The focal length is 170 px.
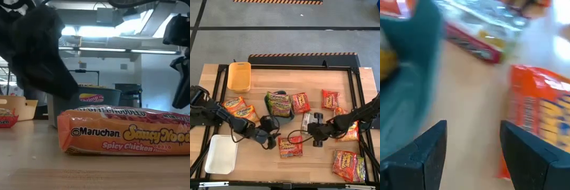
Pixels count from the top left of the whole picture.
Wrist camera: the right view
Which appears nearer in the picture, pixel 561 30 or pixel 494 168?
pixel 494 168

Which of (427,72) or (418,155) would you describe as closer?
(418,155)

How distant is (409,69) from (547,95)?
0.534 feet

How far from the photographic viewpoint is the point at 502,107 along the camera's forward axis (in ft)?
0.69

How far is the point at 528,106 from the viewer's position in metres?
0.18

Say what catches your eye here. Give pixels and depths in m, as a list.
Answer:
- blue-grey tray (387, 126): 0.163 m

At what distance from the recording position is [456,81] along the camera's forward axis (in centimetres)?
21.4

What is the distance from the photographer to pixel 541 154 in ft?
0.22

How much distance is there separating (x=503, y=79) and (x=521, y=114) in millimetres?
71

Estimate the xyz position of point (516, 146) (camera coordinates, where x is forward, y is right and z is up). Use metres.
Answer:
(0.083, 0.019, -0.025)

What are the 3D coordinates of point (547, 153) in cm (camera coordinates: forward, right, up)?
(6.7, 2.7, -2.2)

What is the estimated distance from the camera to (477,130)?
18.8cm

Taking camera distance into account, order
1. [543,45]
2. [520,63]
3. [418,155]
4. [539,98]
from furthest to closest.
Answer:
[543,45] > [520,63] > [539,98] > [418,155]

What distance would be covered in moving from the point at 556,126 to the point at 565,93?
0.05 m

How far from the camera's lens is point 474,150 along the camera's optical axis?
0.577ft

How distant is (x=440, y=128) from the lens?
0.09 meters

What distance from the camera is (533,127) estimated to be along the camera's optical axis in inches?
6.58

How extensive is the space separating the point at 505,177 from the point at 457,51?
16.8 centimetres
